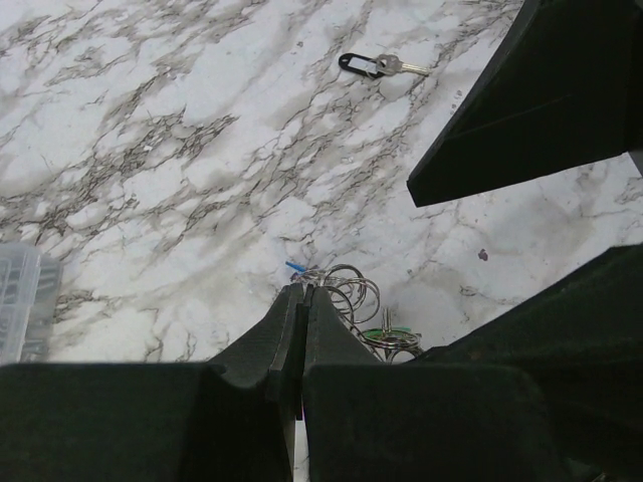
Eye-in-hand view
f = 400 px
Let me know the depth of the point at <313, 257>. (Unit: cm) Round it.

33 cm.

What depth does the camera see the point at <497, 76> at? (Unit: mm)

128 mm.

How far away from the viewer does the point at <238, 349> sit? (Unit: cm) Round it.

9 cm.

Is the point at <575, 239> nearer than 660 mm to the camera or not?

Yes.

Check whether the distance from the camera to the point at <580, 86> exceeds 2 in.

Yes.

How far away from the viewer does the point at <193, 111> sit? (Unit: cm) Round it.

39 cm.

